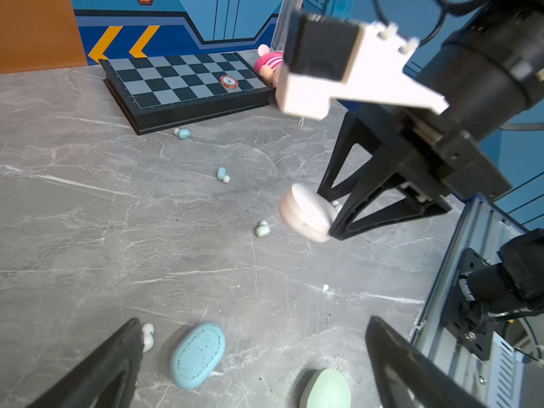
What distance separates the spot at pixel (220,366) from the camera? 0.243 m
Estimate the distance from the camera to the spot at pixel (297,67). 0.115 m
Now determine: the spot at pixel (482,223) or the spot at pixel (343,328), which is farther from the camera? the spot at pixel (482,223)
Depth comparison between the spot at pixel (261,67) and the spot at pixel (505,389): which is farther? the spot at pixel (261,67)
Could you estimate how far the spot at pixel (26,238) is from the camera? 0.239 m
